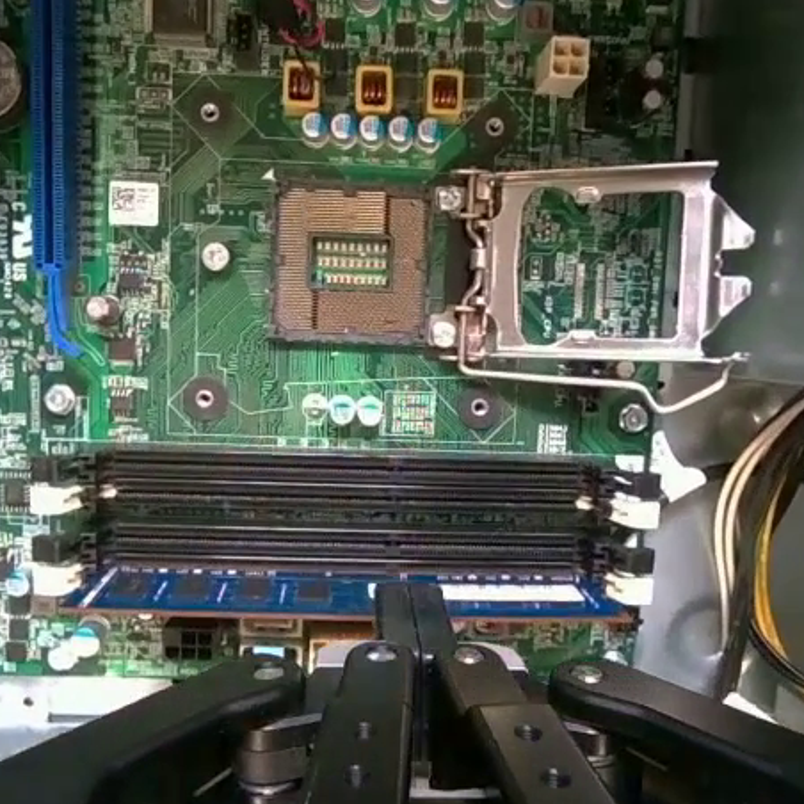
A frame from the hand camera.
Q: the depth at the ram at (249,593) in cm?
A: 17.2 cm.
Q: What's the z-distance of the green motherboard at (235,363) from the camera in cm?
A: 19.0 cm.
Q: Teleop here, how wide is the open processor socket at (347,257) so I can set the jaws in cm?
A: 3.9 cm.
Q: Roughly how far is the open processor socket at (347,257) from the ram at (249,593) in the actual scene in cm?
A: 9.0 cm.
